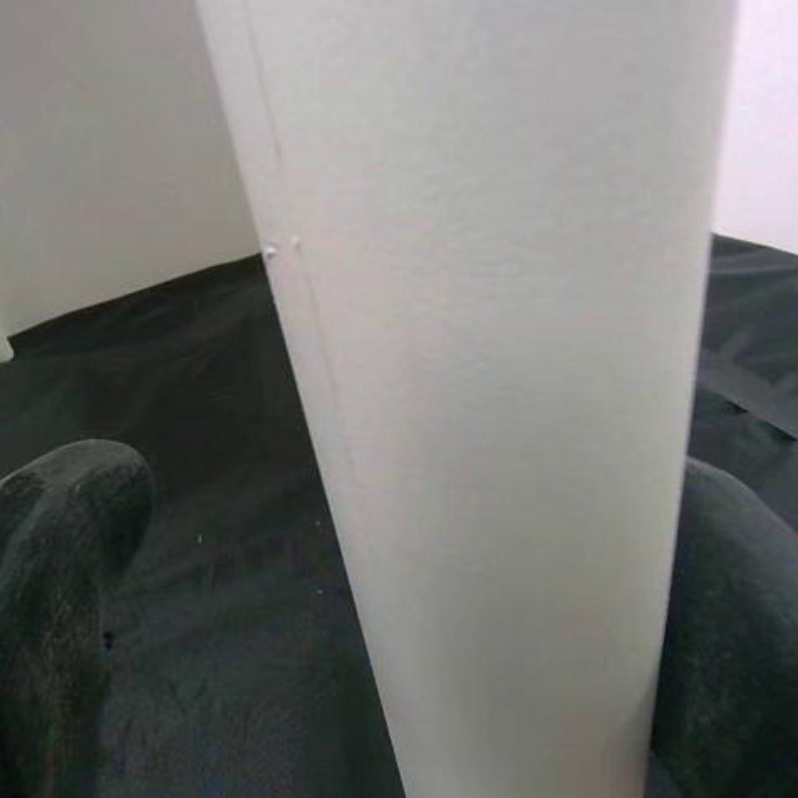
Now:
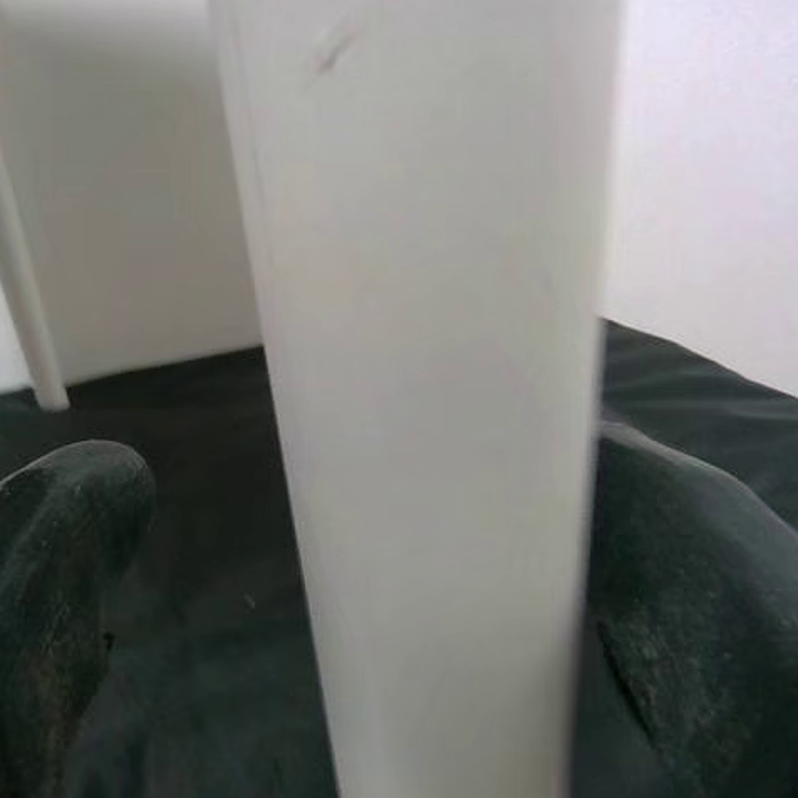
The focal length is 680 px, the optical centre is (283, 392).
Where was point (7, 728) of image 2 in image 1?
on the gripper
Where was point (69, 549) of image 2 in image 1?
on the gripper
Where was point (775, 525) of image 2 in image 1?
on the gripper
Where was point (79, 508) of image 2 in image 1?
on the gripper
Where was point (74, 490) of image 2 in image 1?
on the gripper
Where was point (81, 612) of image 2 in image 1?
on the gripper
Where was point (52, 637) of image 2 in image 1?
on the gripper
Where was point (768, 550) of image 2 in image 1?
on the gripper
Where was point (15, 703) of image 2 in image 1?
on the gripper
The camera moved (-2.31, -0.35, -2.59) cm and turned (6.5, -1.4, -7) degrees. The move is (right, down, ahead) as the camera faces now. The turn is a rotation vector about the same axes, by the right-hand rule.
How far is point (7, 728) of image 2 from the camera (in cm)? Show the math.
Same point in image 1: it moves with the camera, so can't triangulate
Depth by eye ≈ 6.0 cm
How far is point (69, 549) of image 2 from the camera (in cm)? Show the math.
Same point in image 1: it moves with the camera, so can't triangulate
Depth by eye ≈ 7.1 cm
